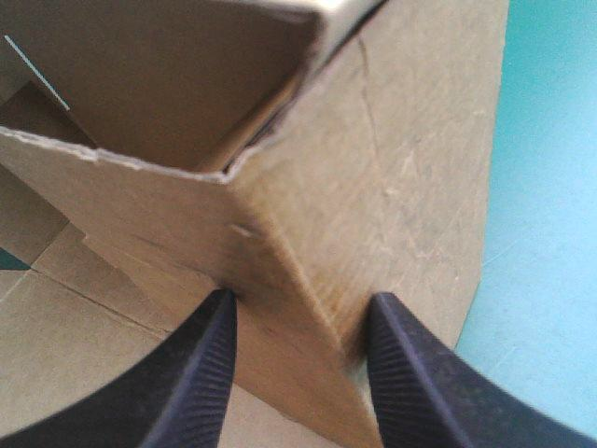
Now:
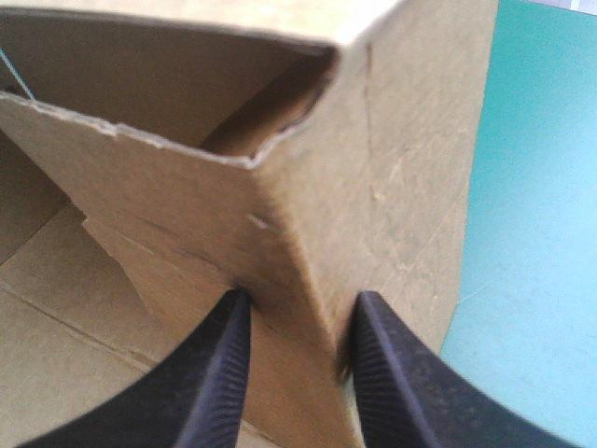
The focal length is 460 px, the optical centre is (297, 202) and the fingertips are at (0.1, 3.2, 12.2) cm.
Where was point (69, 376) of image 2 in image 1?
[110, 354]
